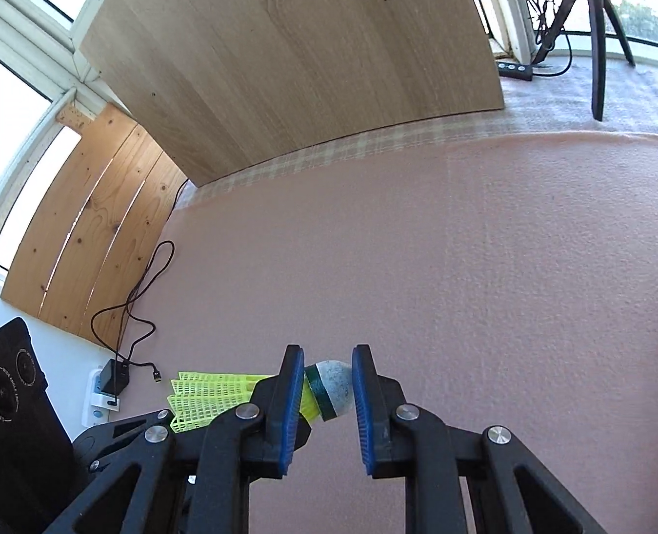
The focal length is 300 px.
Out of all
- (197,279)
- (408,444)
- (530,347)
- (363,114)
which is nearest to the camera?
(408,444)

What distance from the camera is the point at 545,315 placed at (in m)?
0.169

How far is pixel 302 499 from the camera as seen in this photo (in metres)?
0.195

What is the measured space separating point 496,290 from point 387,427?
0.166 meters

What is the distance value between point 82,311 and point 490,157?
2.171ft

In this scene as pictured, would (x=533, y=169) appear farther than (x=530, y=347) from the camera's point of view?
Yes

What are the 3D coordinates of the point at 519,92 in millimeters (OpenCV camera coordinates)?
(225, -209, 259)

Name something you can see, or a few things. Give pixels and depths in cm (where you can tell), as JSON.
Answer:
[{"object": "checked cloth", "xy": [373, 141], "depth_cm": 34.2}, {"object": "black cable", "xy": [129, 303]}, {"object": "pink felt-like mat", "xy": [495, 251], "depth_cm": 21.0}]

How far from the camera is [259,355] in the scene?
28.6 cm

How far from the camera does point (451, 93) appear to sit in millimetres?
273

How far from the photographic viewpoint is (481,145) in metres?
0.256

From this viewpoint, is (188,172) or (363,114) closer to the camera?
(363,114)

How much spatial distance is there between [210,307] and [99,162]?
0.414 metres

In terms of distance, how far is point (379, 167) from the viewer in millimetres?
316

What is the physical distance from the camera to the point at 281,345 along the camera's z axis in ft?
0.912

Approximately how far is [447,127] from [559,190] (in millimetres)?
146

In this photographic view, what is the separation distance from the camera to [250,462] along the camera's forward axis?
6.3cm

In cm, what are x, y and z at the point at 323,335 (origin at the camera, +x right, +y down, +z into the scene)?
(-0.5, 6.0, 25.8)
